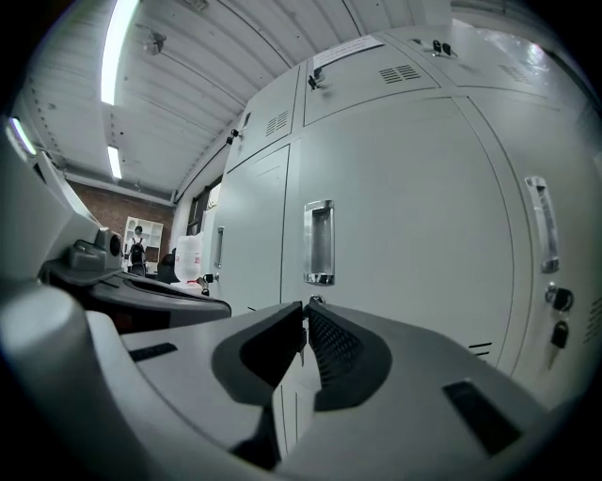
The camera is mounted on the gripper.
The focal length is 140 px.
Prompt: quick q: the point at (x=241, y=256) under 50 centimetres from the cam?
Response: Yes

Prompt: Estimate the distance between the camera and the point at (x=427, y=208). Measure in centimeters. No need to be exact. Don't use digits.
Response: Twelve centimetres

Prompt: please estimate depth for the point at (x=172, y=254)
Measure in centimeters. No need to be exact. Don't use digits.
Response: One hundred eighty-seven centimetres

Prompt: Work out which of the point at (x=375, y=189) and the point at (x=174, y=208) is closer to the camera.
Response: The point at (x=375, y=189)

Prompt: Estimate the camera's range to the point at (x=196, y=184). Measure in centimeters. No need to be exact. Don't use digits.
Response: Two hundred sixty-three centimetres

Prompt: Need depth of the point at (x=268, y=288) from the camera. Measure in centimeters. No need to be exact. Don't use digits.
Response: Twenty-three centimetres

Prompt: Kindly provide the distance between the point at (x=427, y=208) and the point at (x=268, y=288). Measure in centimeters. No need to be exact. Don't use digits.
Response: Twenty-five centimetres

